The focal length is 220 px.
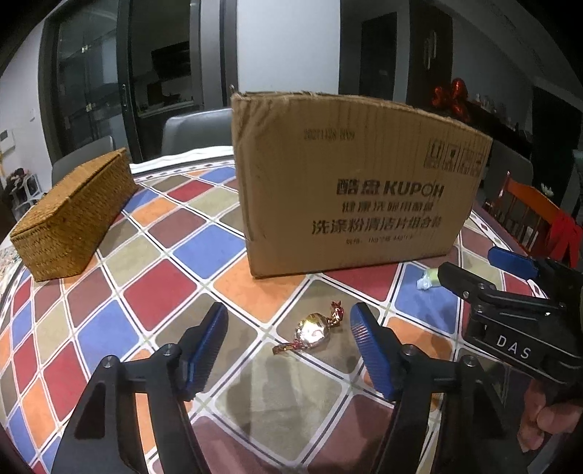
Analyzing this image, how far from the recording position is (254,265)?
187 mm

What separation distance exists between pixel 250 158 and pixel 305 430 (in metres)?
0.172

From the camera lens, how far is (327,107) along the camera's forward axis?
0.108 m

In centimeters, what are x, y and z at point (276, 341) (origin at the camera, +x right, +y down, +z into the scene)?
(-0.9, 6.9, 15.6)

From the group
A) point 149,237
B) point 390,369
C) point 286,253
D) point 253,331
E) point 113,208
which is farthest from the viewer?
point 113,208

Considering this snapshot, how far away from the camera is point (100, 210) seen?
0.244m

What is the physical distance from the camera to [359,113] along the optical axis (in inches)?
4.41

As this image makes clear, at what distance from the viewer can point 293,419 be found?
11.2 centimetres

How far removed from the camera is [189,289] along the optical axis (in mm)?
190

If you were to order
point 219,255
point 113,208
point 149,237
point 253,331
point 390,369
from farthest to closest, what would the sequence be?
point 113,208 → point 149,237 → point 219,255 → point 253,331 → point 390,369

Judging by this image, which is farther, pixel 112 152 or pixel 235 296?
pixel 112 152

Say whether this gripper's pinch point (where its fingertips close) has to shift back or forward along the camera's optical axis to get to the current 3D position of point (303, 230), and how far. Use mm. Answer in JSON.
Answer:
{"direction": "forward", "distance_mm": 37}

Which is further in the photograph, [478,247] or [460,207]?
[478,247]

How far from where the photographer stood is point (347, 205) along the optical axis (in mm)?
156

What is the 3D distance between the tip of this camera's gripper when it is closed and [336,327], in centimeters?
5.7

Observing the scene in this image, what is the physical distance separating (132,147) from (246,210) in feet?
5.057

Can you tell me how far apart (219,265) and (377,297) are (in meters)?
0.153

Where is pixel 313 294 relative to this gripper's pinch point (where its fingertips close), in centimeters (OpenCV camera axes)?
(2.1, 0.5, 5.8)

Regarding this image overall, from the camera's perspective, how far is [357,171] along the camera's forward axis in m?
0.139

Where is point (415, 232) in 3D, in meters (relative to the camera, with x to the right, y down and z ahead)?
(0.118, -0.015, 0.185)

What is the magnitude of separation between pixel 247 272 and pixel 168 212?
6.99 inches

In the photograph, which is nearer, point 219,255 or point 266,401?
point 266,401

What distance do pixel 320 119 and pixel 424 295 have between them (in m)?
0.178

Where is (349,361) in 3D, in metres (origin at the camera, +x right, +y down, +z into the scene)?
(0.044, 0.081, 0.142)

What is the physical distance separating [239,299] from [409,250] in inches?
6.62

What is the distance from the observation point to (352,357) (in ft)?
0.474

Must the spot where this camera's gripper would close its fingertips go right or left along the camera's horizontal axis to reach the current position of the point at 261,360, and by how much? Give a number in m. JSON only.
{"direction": "left", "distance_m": 0.019}
